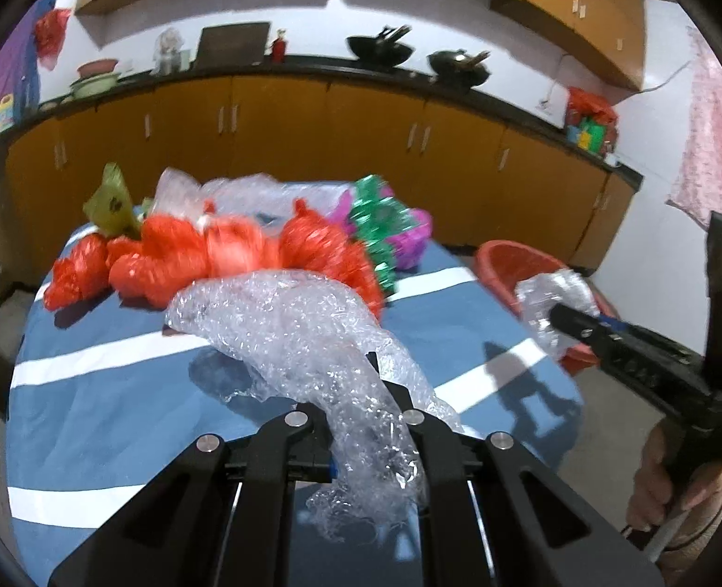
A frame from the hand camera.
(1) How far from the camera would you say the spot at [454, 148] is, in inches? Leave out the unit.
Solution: 41.1
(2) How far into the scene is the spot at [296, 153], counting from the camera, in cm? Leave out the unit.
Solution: 102.6
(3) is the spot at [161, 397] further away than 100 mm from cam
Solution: yep
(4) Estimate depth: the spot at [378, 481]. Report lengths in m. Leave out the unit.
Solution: 0.068
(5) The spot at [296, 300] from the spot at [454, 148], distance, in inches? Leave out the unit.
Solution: 45.9
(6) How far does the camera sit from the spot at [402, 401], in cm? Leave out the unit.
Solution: 9.3
